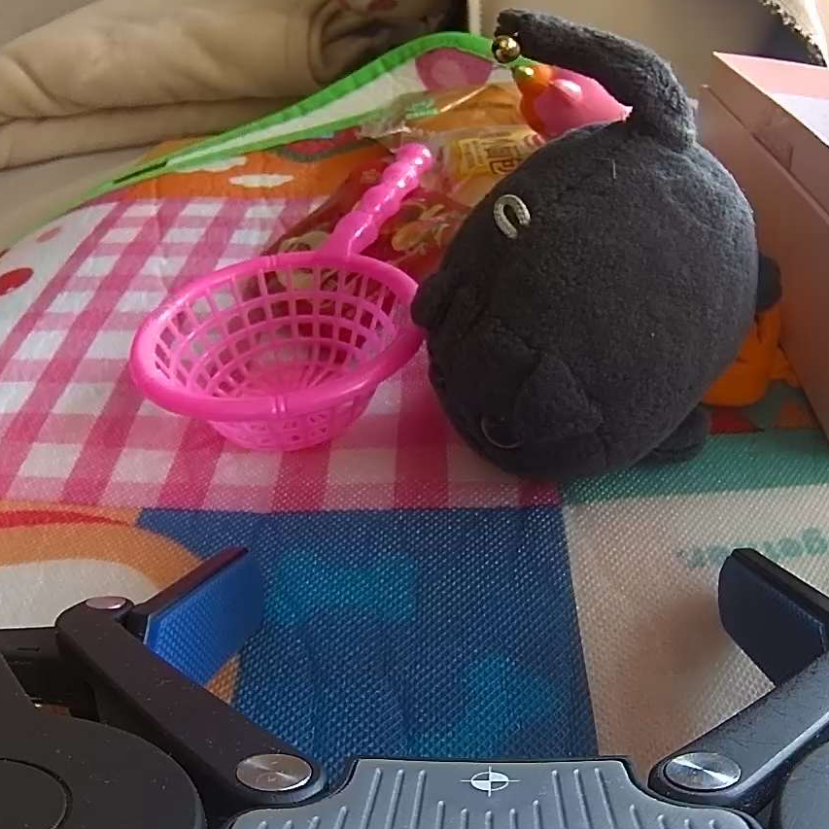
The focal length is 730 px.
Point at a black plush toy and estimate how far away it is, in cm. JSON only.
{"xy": [593, 318], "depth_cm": 14.4}
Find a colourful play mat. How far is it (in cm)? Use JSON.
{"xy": [389, 551], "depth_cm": 16.1}
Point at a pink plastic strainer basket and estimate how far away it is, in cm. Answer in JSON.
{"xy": [282, 352], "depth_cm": 22.0}
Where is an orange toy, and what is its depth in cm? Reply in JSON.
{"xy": [753, 376], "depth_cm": 19.8}
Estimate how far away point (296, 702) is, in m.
0.130
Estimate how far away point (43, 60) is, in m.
0.544
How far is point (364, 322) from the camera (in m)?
0.213
